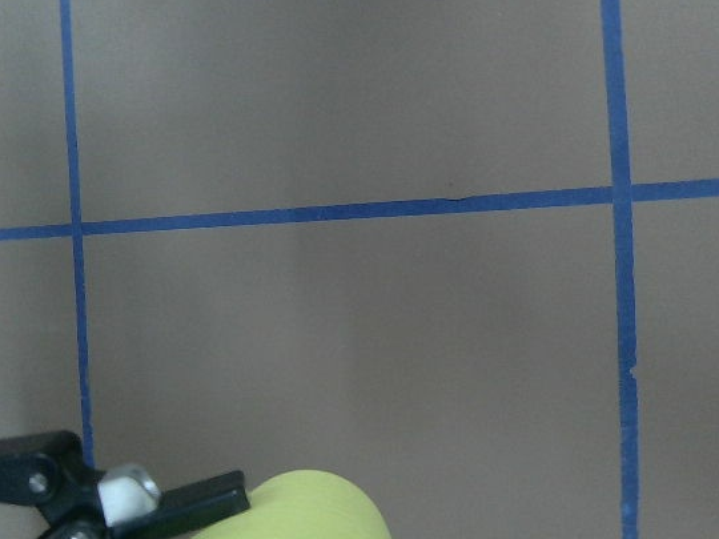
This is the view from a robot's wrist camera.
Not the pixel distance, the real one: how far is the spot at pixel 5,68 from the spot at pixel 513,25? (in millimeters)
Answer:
407 mm
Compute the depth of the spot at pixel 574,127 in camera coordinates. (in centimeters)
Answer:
36.5 cm
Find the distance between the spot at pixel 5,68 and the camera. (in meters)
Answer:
0.498 m
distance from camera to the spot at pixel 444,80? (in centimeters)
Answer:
38.7 cm
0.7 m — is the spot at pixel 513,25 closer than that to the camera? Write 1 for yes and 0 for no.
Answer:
1
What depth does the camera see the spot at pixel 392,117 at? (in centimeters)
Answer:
39.9 cm
